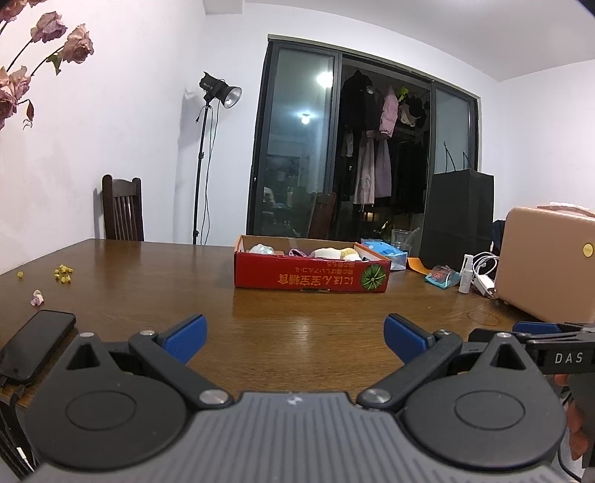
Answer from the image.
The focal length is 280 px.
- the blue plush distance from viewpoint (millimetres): Blue plush not found.
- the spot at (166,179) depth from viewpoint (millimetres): 1768
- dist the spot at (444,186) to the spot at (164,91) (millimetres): 1613
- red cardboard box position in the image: (311,279)
